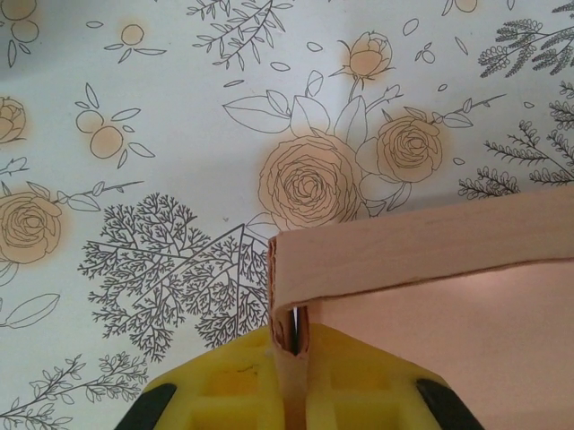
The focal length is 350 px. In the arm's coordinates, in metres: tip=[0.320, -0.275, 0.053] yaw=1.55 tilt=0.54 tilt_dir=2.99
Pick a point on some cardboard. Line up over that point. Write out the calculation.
Cardboard: pixel (347, 263)
Where the gripper would land: (288, 316)
Offset right in the image: about 0.011 m
Offset up in the image: about 0.022 m
Image right, in the arm's axes = (cos(yaw), sin(yaw)) = (cos(1.55), sin(1.55)) = (0.021, 1.000)
Image up, in the arm's axes = (-sin(yaw), cos(yaw)) = (-1.000, 0.021)
Move = offset right * image right + offset up * image up = 0.011 * (0.021, 1.000) + 0.022 * (-1.000, 0.021) = (-0.022, 0.011) m
Target = tip + move = (0.320, -0.275) + (-0.022, 0.011) = (0.298, -0.264) m
Length of the move = sqrt((-0.022)^2 + 0.011^2) = 0.025 m
Lined up before the move (within 0.02 m)? 0.025 >= 0.02, so no
